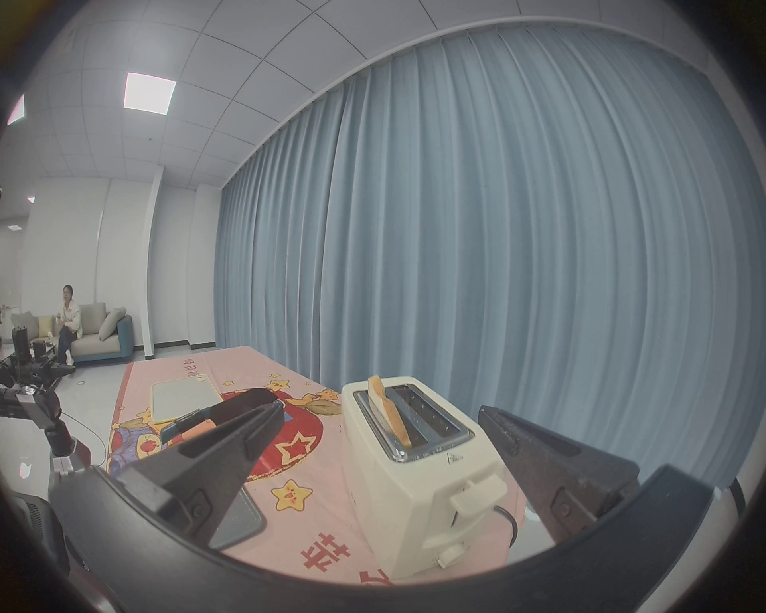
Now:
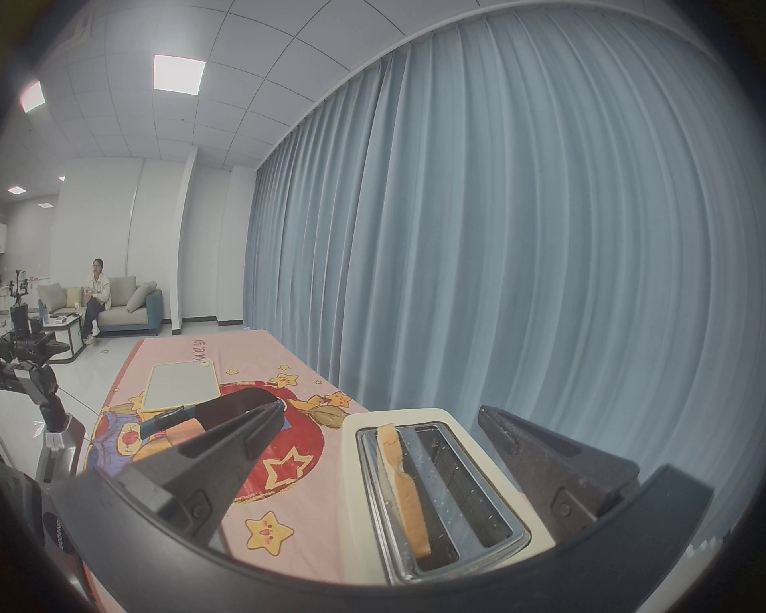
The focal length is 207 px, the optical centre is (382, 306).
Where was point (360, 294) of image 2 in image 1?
[334, 305]
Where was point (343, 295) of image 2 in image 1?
[318, 307]
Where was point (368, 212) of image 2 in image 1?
[336, 229]
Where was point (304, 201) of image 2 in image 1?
[273, 220]
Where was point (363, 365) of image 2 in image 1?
[343, 371]
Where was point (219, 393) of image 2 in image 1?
[222, 399]
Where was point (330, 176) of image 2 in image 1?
[297, 196]
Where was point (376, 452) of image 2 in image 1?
[369, 400]
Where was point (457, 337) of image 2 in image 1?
[424, 334]
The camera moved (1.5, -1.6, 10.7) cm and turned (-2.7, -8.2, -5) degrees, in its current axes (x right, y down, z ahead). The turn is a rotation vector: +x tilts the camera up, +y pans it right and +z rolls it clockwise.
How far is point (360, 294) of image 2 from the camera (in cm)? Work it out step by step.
Match in image 1: (334, 305)
Lens distortion: small
Corrected for the turn = (334, 305) rotated by (2.7, 8.2, 5) degrees = (365, 293)
Disparity in x = 365 - 360 = 5 px, too small to triangulate
Depth ≈ 116.3 cm
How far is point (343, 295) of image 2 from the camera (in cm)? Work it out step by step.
Match in image 1: (318, 307)
Lens distortion: small
Corrected for the turn = (318, 307) rotated by (2.7, 8.2, 5) degrees = (350, 293)
Disparity in x = 350 - 343 = 7 px, too small to triangulate
Depth ≈ 124.7 cm
